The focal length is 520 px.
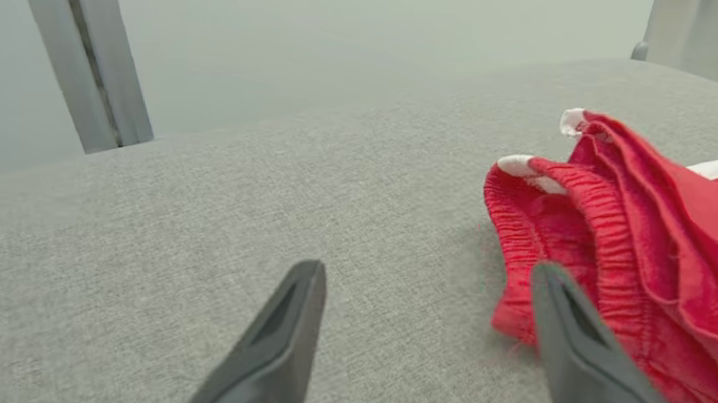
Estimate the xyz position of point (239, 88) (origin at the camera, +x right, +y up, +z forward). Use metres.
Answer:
(-0.148, 0.140, 0.679)

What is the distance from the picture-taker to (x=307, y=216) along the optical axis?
0.263 meters

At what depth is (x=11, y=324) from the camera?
20.4 centimetres

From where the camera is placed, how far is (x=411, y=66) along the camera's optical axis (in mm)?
791

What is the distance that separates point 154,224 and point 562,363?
22.7cm

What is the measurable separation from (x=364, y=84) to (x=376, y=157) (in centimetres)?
46.5

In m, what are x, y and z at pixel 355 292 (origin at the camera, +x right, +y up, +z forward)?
(-0.001, -0.038, 0.214)

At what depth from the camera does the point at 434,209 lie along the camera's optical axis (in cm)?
26.6

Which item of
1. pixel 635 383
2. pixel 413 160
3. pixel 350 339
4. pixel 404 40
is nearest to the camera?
pixel 635 383

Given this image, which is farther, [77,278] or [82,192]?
[82,192]

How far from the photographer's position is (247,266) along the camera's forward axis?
0.230 metres

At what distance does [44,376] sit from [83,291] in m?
0.044

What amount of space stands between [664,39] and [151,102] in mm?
2170

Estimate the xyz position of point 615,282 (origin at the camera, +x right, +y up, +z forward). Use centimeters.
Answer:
(9.2, -2.9, 17.4)

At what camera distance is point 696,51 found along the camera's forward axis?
77.45 inches

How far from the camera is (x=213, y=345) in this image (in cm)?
19.1

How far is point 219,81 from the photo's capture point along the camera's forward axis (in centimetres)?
66.5

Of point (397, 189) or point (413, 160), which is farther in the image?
point (413, 160)

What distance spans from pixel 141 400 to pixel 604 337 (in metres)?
0.153

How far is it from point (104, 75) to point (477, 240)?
0.516m

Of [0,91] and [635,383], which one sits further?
[0,91]

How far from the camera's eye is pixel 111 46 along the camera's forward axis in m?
0.594

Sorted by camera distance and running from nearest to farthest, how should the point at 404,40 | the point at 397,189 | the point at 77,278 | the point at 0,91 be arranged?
1. the point at 77,278
2. the point at 397,189
3. the point at 0,91
4. the point at 404,40
